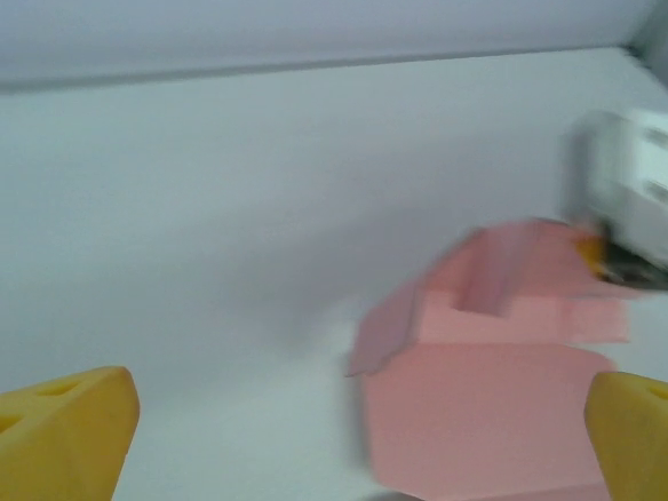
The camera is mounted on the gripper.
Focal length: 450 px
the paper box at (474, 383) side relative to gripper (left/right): Right.
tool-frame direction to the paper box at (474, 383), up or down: Down.
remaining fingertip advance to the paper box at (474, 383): 17 cm.
